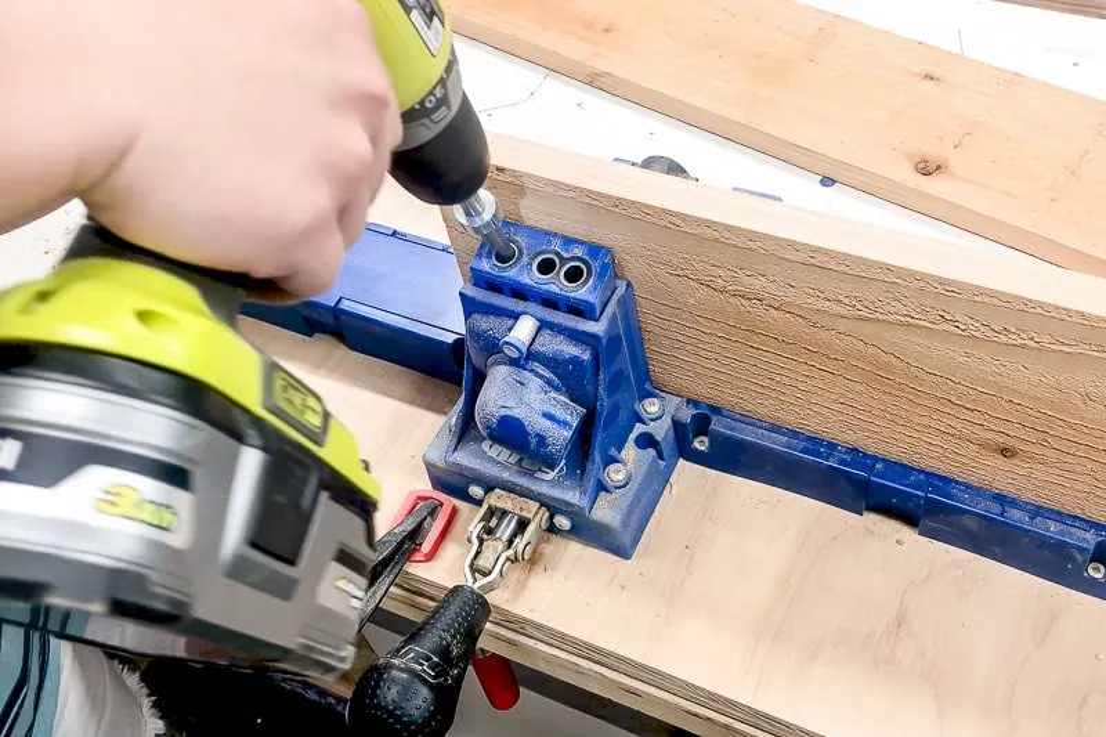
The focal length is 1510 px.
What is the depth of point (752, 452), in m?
0.623
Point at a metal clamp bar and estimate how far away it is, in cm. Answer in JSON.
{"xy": [502, 538], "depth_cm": 61.3}
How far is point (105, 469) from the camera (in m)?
0.396
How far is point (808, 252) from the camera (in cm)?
52.9
